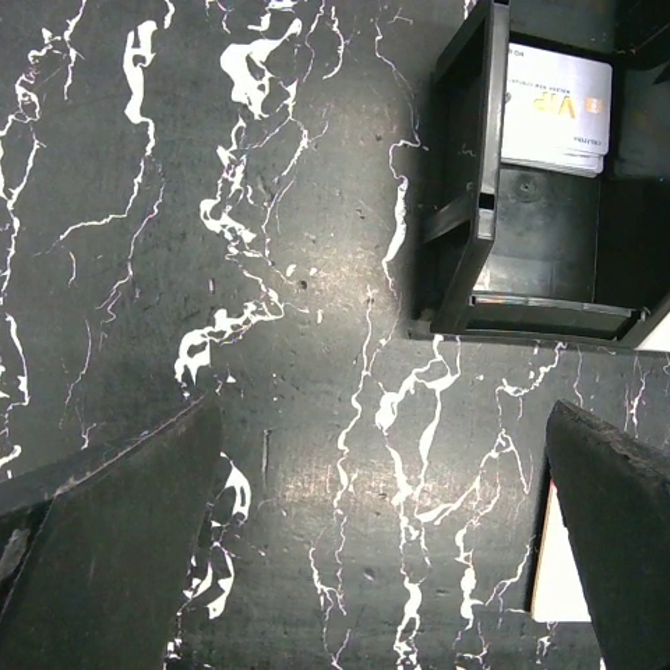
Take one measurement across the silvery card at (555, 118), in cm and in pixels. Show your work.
Physical size ≈ 6.6 cm
Edge pixels: (552, 169), (561, 54)
Size in the image = sqrt((561 - 552)^2 + (169 - 54)^2) = 115 px
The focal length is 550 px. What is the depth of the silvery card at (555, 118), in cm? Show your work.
Depth = focal length * physical size / size in the image = 550 * 6.6 / 115 = 31.6 cm
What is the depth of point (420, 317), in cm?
30.6
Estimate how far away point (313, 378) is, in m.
0.292
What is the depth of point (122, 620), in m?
0.095
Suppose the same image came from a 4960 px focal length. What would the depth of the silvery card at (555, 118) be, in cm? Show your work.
Depth = focal length * physical size / size in the image = 4960 * 6.6 / 115 = 284.7 cm
